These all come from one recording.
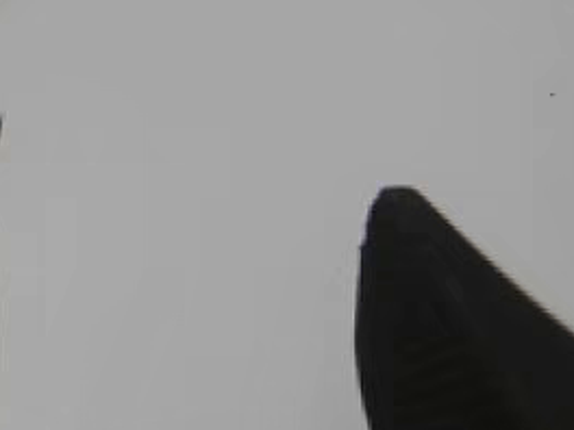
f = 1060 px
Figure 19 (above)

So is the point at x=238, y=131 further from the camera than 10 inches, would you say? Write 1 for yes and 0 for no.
1
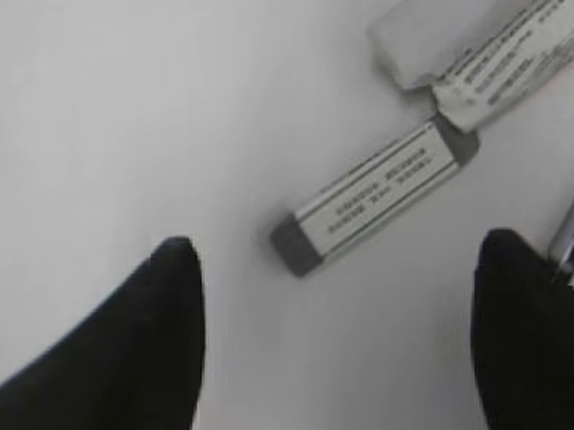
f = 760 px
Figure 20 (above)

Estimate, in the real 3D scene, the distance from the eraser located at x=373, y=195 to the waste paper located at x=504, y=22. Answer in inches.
2.2 inches
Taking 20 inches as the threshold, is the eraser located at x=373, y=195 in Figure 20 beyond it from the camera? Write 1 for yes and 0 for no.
0
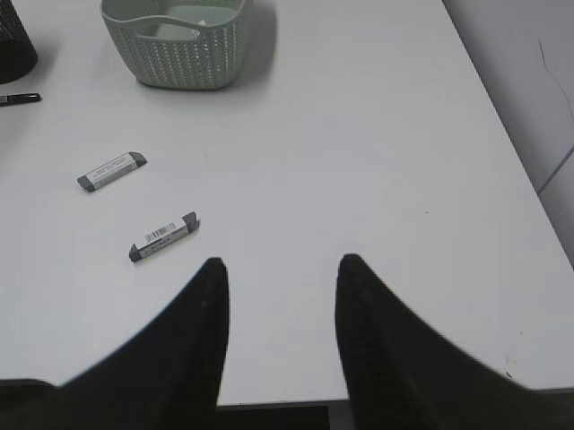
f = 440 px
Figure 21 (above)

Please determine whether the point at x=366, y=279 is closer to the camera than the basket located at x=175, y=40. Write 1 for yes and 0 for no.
1
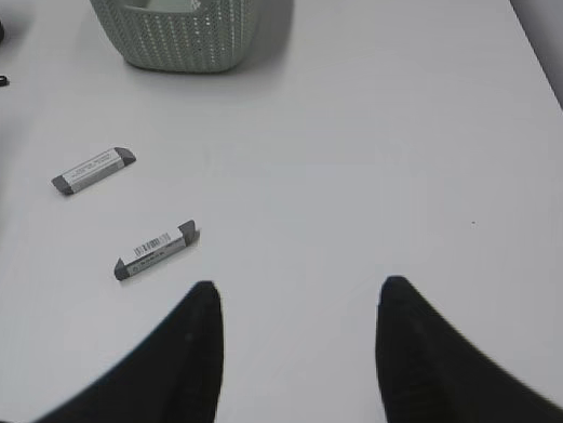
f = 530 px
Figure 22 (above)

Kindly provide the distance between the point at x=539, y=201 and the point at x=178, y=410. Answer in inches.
15.9 inches
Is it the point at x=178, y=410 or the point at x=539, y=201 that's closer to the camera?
The point at x=178, y=410
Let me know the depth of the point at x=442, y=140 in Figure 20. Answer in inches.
8.0 inches
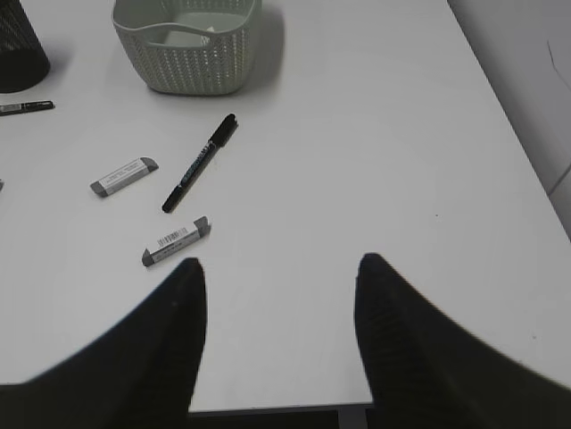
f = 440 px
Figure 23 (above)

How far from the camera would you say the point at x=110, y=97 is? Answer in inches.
20.1 inches
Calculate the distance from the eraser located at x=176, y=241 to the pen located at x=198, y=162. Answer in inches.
3.8 inches
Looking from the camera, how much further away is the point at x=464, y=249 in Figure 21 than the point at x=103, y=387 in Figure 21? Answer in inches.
12.8 inches
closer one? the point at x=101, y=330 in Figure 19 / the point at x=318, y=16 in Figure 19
The point at x=101, y=330 in Figure 19
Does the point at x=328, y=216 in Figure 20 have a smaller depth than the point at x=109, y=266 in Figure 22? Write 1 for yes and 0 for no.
1
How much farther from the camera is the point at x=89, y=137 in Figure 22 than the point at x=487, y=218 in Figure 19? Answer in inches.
2.8 inches
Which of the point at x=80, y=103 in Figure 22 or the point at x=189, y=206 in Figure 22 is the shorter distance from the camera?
The point at x=189, y=206 in Figure 22
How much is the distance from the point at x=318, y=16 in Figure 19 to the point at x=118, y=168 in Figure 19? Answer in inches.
4.2 inches
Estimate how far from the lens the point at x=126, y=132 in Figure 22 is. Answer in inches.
18.4 inches
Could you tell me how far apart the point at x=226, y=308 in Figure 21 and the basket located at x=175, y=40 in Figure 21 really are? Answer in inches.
15.4 inches
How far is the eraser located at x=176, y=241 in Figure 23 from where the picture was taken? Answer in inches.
14.8 inches
